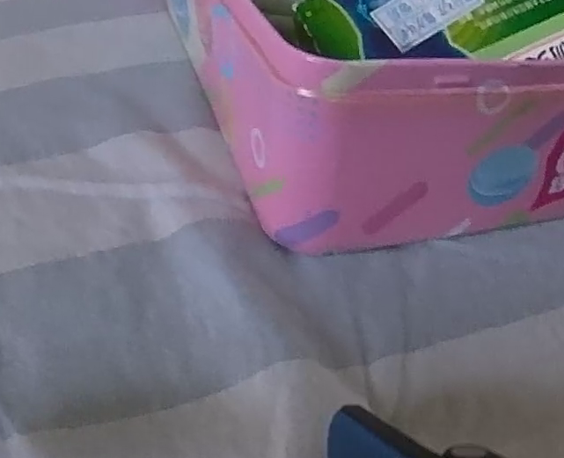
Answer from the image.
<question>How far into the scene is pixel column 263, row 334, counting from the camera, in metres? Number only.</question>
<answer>0.20</answer>
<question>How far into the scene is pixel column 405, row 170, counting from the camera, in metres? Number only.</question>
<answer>0.21</answer>
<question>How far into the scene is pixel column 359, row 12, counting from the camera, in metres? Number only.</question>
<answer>0.23</answer>
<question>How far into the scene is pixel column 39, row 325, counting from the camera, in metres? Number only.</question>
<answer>0.19</answer>
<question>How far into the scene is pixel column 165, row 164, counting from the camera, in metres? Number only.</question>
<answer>0.25</answer>
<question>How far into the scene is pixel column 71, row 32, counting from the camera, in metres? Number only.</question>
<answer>0.34</answer>
